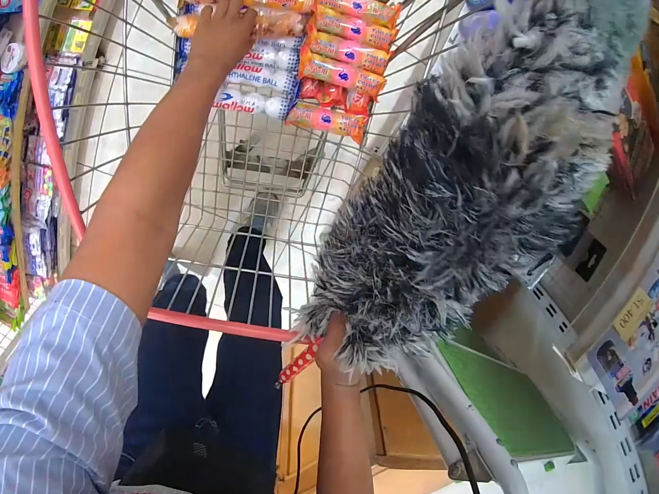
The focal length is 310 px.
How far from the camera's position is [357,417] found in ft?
1.001

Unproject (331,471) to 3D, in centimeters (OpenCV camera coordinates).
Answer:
(1.4, 24.9, 28.3)

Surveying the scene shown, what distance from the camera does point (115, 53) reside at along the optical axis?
0.667m

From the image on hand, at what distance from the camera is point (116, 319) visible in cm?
14.3

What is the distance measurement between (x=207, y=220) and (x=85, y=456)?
85.2 cm

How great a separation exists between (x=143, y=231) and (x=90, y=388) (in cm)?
10.6

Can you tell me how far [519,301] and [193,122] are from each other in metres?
0.790

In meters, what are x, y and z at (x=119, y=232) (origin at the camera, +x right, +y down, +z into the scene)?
(-0.130, -0.012, 0.163)

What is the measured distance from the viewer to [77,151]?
0.723m

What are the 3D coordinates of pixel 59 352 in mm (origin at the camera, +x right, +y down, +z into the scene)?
(-136, 53, 108)

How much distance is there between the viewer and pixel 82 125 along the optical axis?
2.276 feet

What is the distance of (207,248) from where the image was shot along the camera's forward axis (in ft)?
2.682

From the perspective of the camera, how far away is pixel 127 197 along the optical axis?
6.80 inches

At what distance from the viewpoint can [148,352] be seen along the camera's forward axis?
0.428 metres

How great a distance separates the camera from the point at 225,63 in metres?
0.324
